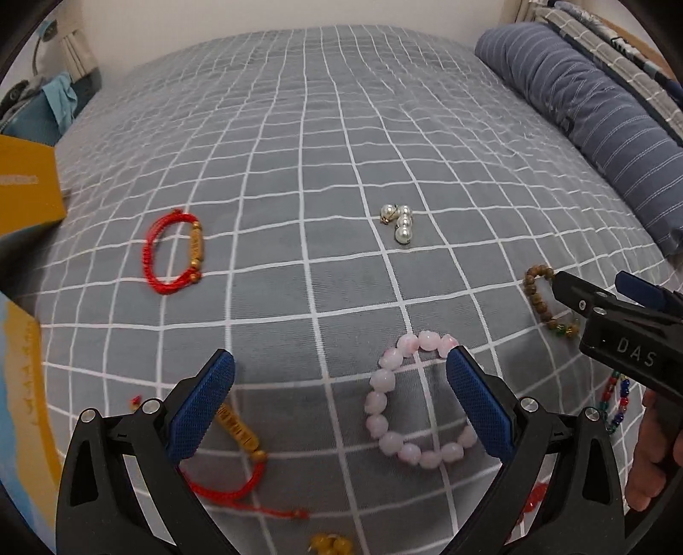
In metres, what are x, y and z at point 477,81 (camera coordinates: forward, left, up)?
(0.490, -0.376, 0.546)

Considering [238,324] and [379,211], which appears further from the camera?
[379,211]

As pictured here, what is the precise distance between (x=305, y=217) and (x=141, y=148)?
32.0 centimetres

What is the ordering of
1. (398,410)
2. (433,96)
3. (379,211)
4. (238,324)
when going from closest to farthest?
(398,410) < (238,324) < (379,211) < (433,96)

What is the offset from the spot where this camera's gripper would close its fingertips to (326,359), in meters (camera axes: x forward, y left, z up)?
(0.001, 0.007, -0.006)

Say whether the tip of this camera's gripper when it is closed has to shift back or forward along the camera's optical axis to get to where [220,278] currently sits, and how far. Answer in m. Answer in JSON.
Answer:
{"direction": "forward", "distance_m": 0.025}

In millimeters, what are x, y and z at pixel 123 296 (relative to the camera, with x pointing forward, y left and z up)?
(142, 156, -11)

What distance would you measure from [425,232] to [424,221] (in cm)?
1.1

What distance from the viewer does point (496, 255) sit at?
0.172 meters

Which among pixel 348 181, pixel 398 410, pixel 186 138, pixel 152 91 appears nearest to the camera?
pixel 398 410

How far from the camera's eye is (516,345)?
0.448 ft

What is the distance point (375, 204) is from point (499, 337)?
0.428 ft

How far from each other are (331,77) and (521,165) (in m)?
0.374

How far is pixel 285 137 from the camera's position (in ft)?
0.838

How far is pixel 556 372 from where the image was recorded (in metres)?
0.126

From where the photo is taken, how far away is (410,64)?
0.494 meters

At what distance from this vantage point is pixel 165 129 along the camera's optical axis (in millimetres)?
297

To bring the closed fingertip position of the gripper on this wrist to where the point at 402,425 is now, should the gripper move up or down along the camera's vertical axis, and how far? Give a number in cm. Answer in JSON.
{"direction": "down", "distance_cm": 3.8}

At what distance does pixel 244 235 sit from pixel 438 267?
0.439ft

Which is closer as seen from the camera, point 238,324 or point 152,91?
point 238,324

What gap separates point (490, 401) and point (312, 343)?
0.302 ft

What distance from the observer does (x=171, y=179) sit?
0.214m

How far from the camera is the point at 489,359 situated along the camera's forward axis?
0.433 ft

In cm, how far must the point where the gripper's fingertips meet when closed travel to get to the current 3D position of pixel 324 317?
2.1

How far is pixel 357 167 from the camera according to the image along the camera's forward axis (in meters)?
0.223

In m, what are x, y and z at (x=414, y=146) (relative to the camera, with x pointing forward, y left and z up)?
(0.253, -0.082, 0.146)

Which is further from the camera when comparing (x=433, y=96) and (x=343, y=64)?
(x=343, y=64)
